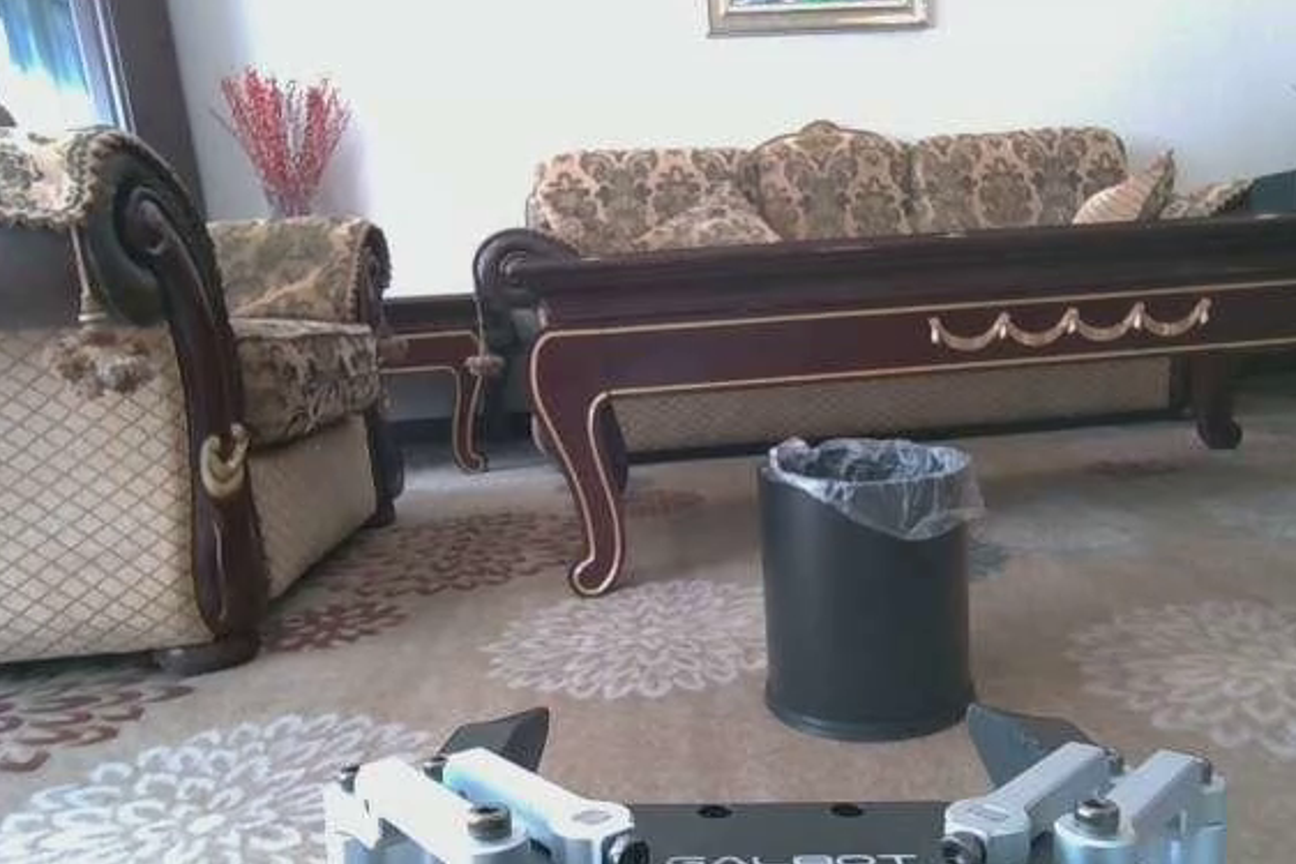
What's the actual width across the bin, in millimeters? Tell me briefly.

It measures about 203 millimeters.

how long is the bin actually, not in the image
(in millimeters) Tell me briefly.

close to 318 millimeters

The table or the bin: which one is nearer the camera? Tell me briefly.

The bin is nearer.

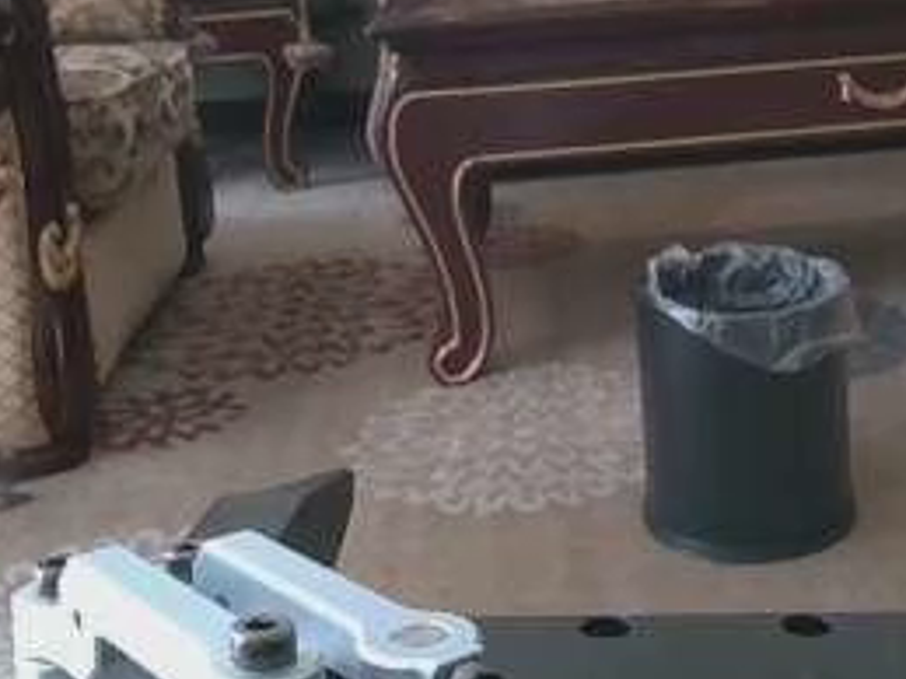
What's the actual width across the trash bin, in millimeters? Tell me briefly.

It measures about 207 millimeters.

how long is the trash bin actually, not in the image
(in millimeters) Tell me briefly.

close to 343 millimeters

